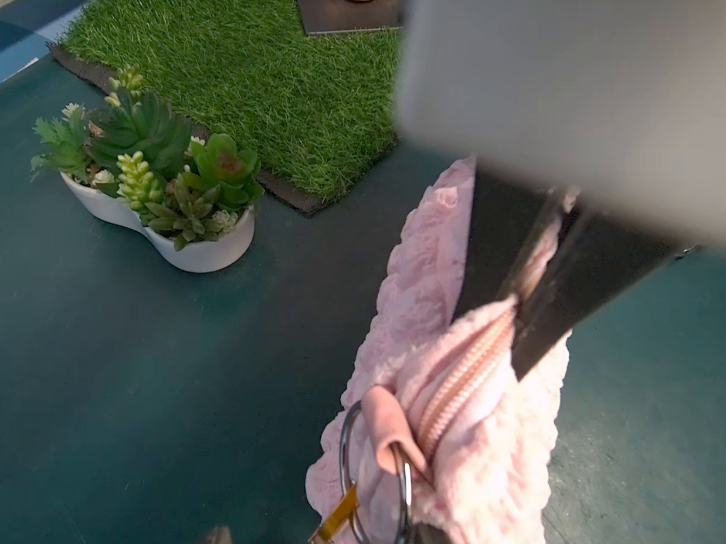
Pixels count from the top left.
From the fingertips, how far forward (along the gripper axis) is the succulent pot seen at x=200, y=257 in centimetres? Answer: 19.3
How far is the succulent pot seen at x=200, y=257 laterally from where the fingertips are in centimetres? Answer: left by 8.6
